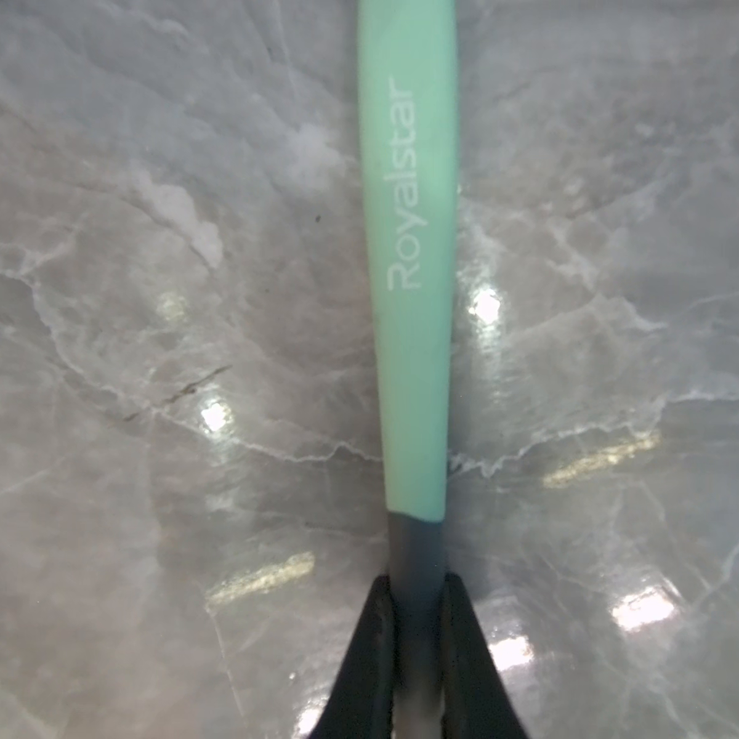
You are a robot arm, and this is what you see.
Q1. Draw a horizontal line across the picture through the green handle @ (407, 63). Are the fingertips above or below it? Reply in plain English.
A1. The fingertips appear below the green handle @ (407, 63) in the picture.

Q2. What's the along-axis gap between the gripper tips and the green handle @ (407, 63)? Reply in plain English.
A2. Measured along the approach axis, the fingertips are short of the green handle @ (407, 63) by 1.9 centimeters.

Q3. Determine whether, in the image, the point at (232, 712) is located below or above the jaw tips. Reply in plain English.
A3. The point at (232, 712) appears below the jaw tips in the image.

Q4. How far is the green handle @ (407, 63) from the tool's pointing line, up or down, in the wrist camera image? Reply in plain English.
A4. In the gripper frame, the vertical correction needed to align with the green handle @ (407, 63) is 9.8 centimeters up.

